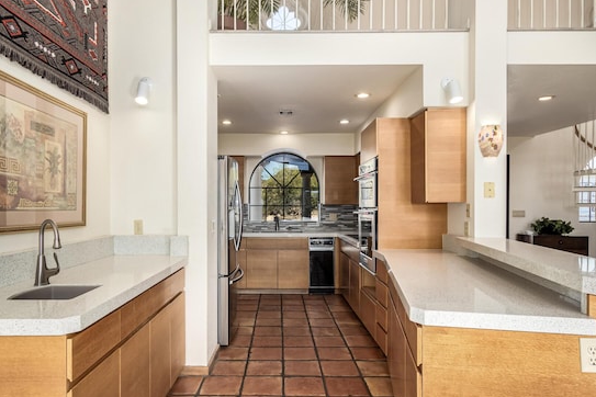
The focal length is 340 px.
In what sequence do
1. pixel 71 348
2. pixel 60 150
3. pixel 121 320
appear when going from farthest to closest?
pixel 60 150
pixel 121 320
pixel 71 348

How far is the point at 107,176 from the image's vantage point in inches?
102

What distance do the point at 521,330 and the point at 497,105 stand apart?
6.31ft

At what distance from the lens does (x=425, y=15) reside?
4.22 m

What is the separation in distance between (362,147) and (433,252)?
1.40m

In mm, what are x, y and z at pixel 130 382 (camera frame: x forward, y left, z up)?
(1567, 796, -870)

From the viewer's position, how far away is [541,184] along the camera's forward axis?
5.55 m

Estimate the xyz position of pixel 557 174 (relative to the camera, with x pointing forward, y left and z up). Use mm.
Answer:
(5565, -3980, 359)

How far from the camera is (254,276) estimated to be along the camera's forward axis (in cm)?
489

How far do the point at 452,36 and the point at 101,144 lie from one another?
2.81 metres

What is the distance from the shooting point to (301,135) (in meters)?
5.32

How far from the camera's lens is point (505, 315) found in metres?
1.31

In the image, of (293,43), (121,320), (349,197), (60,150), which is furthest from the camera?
(349,197)

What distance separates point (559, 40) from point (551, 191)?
3.56 m

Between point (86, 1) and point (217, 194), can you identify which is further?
point (217, 194)

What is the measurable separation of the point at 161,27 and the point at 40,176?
4.90ft

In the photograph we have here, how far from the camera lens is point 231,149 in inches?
207

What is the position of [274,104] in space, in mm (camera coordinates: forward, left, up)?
(3766, 259, 1020)

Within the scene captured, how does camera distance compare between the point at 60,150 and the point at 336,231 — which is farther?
the point at 336,231

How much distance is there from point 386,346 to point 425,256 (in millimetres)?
767

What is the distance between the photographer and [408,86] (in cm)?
305

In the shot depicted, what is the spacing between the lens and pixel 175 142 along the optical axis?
8.68 ft

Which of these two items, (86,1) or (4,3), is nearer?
(4,3)
